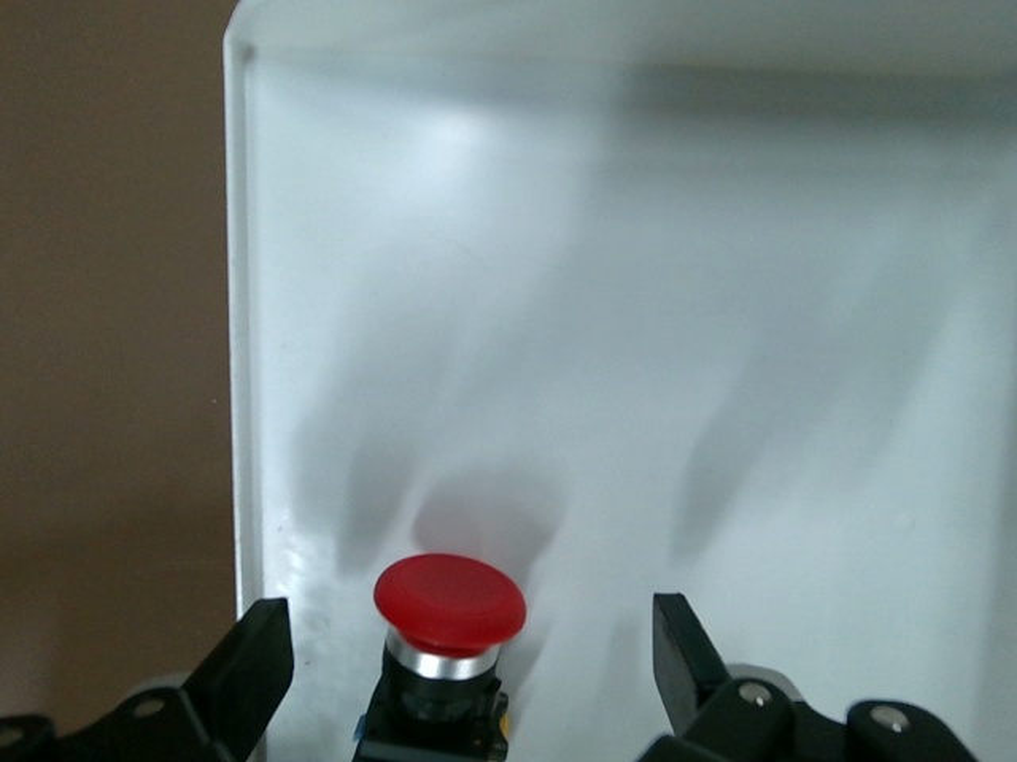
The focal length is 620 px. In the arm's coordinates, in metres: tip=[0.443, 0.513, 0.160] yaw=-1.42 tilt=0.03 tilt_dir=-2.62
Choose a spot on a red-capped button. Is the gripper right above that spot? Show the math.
Red-capped button: pixel (452, 600)
Where the gripper would land: (480, 513)
Gap right in the image ≈ -0.008 m
Gap up in the image ≈ -0.016 m
Image right, in the arm's axes = (cos(yaw), sin(yaw)) = (cos(-1.42), sin(-1.42)) = (0.150, -0.989)
Image up, in the arm's axes = (-sin(yaw), cos(yaw)) = (0.989, 0.150)
Move = gap right * image right + gap up * image up = -0.008 * (0.150, -0.989) + (-0.016) * (0.989, 0.150) = (-0.017, 0.006) m
New position = tip + move = (0.443, 0.513) + (-0.017, 0.006) = (0.426, 0.519) m
Distance to move = sqrt((-0.017)^2 + 0.006^2) = 0.018 m
Lined up (within 0.02 m)? 0.018 < 0.02, so yes
